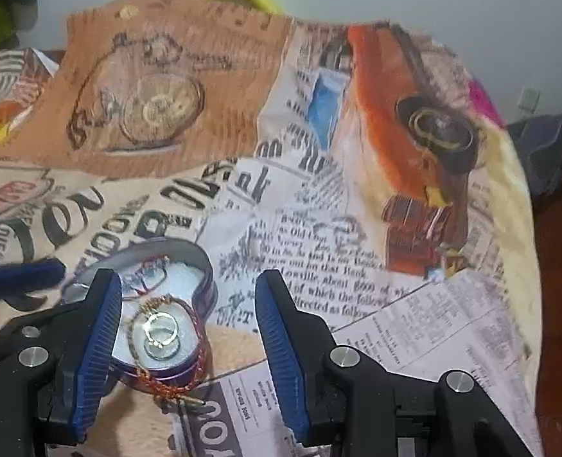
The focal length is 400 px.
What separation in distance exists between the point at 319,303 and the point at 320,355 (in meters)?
0.188

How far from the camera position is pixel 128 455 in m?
0.185

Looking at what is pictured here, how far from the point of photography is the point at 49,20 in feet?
4.309

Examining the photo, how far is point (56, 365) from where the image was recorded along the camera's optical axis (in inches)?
2.77

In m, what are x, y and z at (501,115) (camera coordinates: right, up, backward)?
(0.933, 0.413, -1.402)

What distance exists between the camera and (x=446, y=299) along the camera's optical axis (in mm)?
281

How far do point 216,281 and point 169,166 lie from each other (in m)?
0.235

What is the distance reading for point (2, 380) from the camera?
0.198 feet

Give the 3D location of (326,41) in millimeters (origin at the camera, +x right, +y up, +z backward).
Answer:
(100, 345, -692)

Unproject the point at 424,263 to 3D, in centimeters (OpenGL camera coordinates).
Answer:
(11.7, -3.0, -30.7)

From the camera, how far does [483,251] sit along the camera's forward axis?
451mm

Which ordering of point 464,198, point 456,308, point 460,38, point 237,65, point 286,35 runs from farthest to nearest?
point 460,38 → point 286,35 → point 237,65 → point 464,198 → point 456,308

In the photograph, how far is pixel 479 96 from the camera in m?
0.613

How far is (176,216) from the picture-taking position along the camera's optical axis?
1.001 ft

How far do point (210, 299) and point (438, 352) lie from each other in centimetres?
16.1

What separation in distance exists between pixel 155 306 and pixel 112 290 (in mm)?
140

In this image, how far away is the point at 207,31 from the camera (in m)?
0.587

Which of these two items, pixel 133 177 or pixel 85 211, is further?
pixel 133 177

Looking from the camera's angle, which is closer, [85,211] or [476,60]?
[85,211]

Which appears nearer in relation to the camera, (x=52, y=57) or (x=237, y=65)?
(x=237, y=65)

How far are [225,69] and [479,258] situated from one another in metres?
0.437

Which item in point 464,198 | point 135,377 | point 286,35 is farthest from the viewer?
point 286,35

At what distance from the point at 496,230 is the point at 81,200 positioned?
0.505 metres
